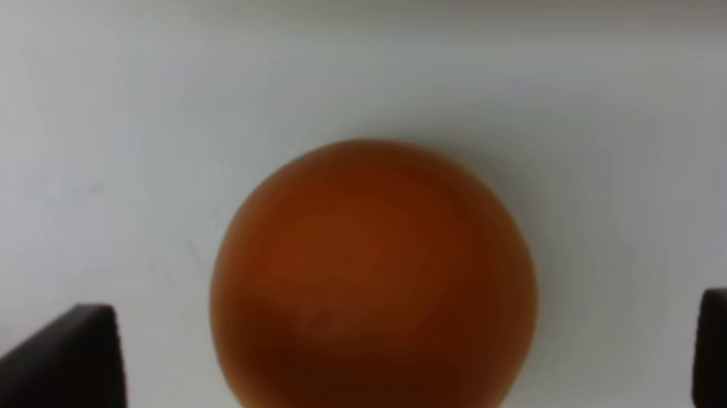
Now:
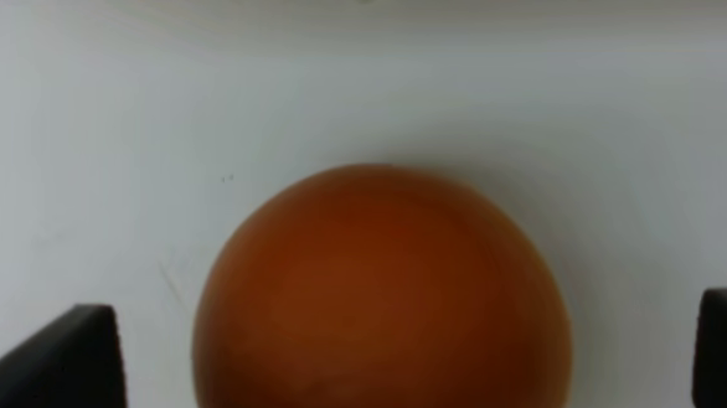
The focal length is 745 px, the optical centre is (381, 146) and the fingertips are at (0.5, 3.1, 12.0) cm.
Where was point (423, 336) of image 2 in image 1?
[406, 282]
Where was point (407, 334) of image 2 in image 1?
[392, 279]
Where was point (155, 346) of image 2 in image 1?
[172, 296]
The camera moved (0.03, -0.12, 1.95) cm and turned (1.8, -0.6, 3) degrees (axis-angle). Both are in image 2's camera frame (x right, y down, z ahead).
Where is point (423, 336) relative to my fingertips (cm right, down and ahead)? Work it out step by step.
Same point in image 1: (406, 282)
Lens distortion: small
Without the rotation = (406, 282) rotated by (-1.8, 0.6, -3) degrees = (422, 305)
Disparity in y = 305 - 336 = -31 px
Pixels from centre = 305 - 146 = 159 px
Depth = (focal length * move down - pixels from centre * move ahead) / disparity = (745 * (-0.12) - 159 * 1.95) / (-31) = (-89.4 - 310.05) / (-31) = -399.45 / (-31) = 12.9 cm
Right of the camera = (x - centre x) * depth / focal length = (423 - 381) * 12.9 / 745 = 0.7 cm
Down from the camera = (y - centre y) * depth / focal length = (336 - 146) * 12.9 / 745 = 3.3 cm
Offset = (right, down, depth) - fingertips = (0.7, 3.3, 12.9) - (0.5, 3.1, 12.0) = (0.2, 0.2, 0.9) cm
Would the fingertips close on that exact spot? maybe
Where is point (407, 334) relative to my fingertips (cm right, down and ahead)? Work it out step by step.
Same point in image 1: (392, 279)
Lens distortion: small
Without the rotation = (392, 279) rotated by (-1.8, 0.6, -3) degrees = (407, 302)
Disparity in y = 302 - 334 = -32 px
Pixels from centre = 302 - 146 = 156 px
Depth = (focal length * move down - pixels from centre * move ahead) / disparity = (745 * (-0.12) - 156 * 1.95) / (-32) = (-89.4 - 304.2) / (-32) = -393.6 / (-32) = 12.3 cm
Right of the camera = (x - centre x) * depth / focal length = (407 - 381) * 12.3 / 745 = 0.4 cm
Down from the camera = (y - centre y) * depth / focal length = (334 - 146) * 12.3 / 745 = 3.1 cm
Offset = (right, down, depth) - fingertips = (0.4, 3.1, 12.3) - (0.5, 3.1, 12.0) = (-0.1, 0.0, 0.3) cm
Would the fingertips close on that exact spot? yes
